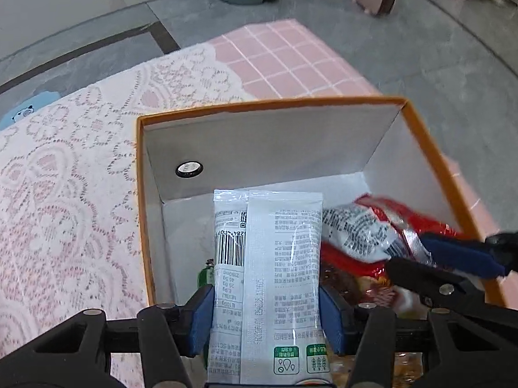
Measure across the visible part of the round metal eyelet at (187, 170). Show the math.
Actual size ≈ 2.3 cm
Opposite edges: (175, 170), (203, 170)
Size in the image = 203 - 175 = 28 px
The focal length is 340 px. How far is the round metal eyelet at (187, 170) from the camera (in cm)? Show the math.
Depth = focal length · actual size / size in the image = 340 · 2.3 / 28 = 27.9 cm
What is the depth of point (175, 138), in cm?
22.2
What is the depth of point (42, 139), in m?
0.31
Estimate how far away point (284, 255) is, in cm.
14.6
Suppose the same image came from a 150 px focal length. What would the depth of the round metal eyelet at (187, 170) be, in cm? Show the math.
Depth = focal length · actual size / size in the image = 150 · 2.3 / 28 = 12.3 cm
